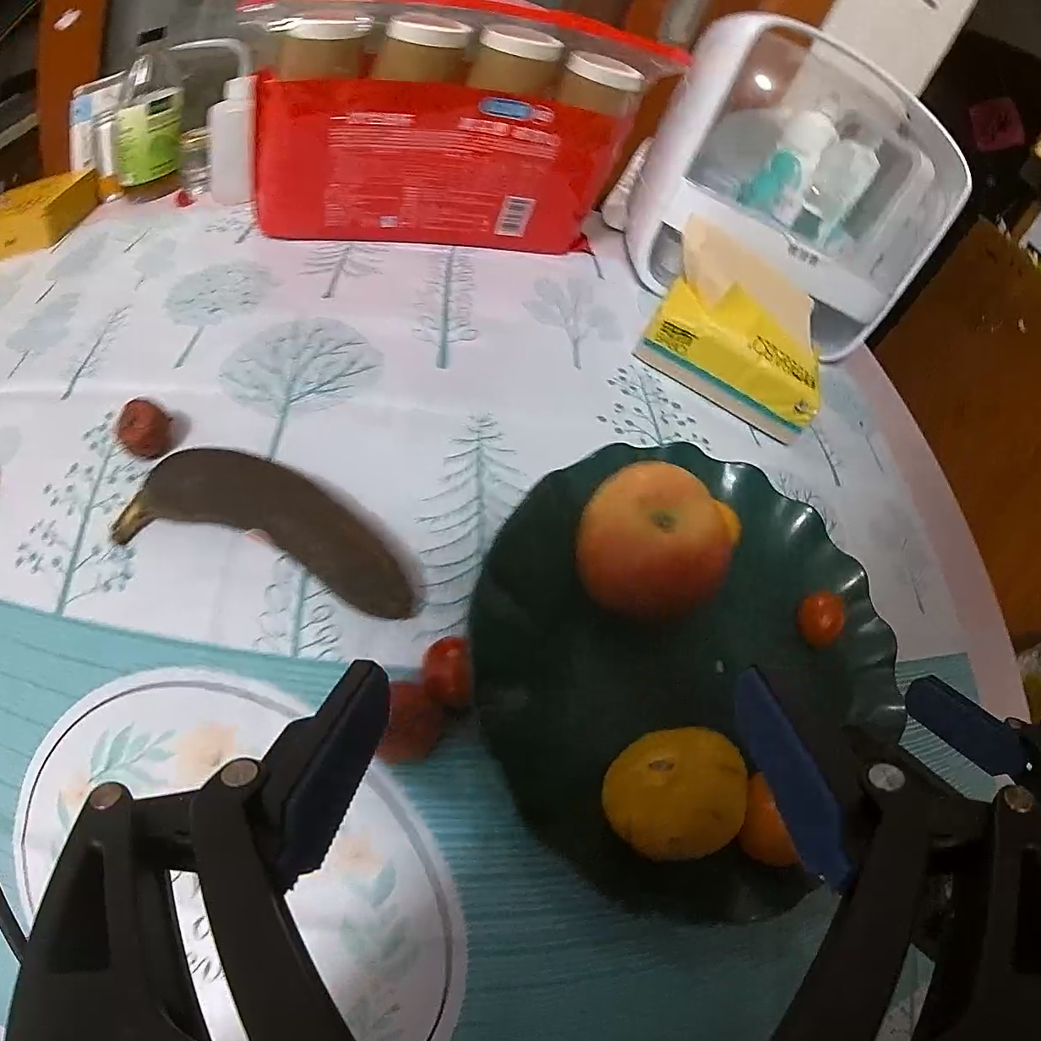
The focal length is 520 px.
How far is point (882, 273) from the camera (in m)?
0.366
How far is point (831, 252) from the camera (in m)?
0.348
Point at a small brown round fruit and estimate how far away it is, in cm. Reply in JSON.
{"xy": [144, 426], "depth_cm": 18.9}
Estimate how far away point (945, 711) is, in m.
0.146
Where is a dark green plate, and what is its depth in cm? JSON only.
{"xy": [571, 682], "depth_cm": 21.3}
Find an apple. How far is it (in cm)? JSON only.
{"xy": [656, 541], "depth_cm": 19.8}
